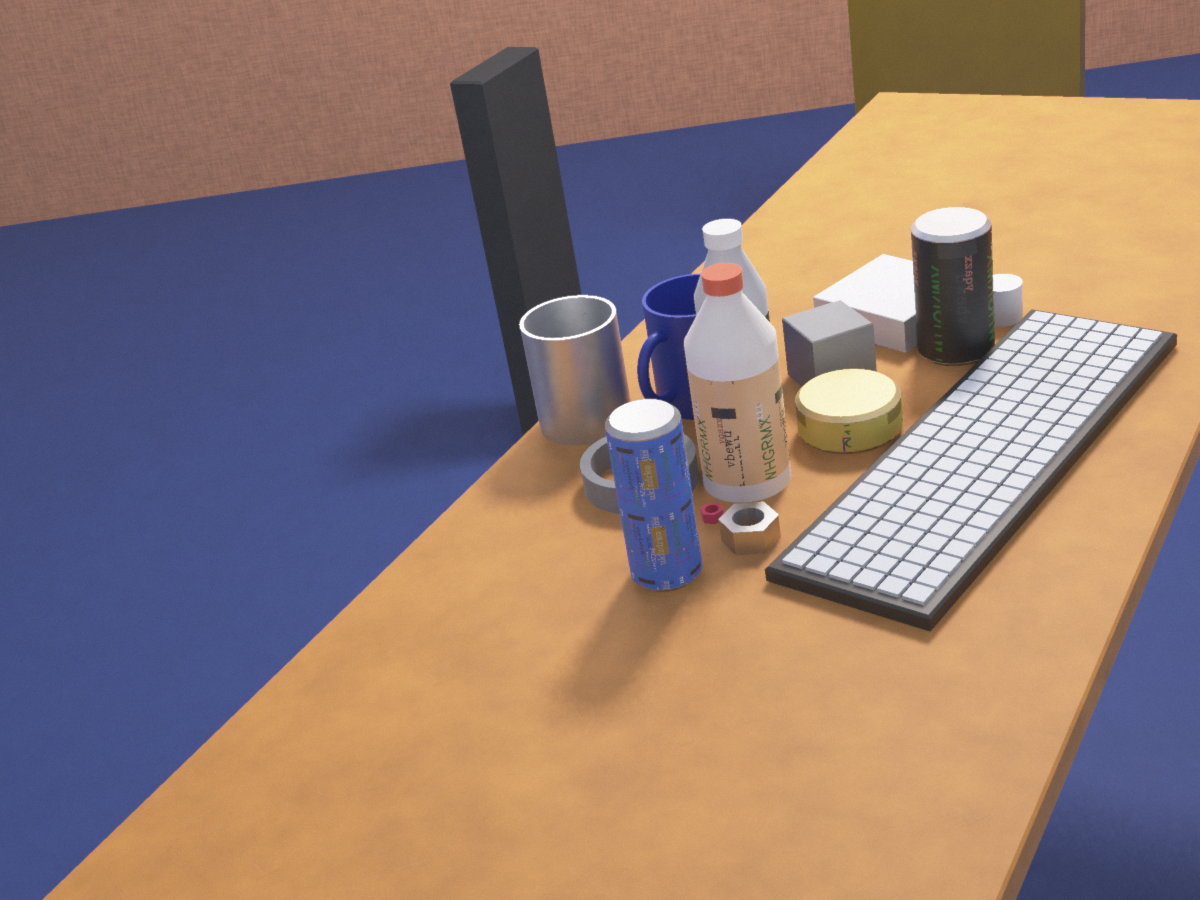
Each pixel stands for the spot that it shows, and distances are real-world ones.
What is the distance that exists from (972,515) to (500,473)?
0.396m

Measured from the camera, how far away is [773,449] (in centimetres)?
119.5

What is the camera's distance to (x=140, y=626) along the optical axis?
8.843 feet

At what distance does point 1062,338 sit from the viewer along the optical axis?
1.320 metres

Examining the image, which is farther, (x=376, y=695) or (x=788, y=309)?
(x=788, y=309)

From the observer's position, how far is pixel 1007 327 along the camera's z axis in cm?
138.8

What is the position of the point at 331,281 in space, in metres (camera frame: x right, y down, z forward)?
(-0.667, -0.418, 3.881)

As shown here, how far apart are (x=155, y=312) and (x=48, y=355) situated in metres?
0.280

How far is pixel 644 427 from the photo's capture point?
106.3 centimetres

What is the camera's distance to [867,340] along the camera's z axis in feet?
4.317

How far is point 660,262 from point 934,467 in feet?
8.323

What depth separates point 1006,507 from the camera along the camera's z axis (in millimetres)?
1121

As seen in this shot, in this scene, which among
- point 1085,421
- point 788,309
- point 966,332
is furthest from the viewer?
point 788,309

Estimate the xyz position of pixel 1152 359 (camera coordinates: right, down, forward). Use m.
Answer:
(0.451, -0.074, 1.275)

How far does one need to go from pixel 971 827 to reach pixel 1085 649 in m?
0.176

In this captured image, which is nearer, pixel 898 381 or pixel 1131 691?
pixel 898 381

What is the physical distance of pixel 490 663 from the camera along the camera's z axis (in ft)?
3.560
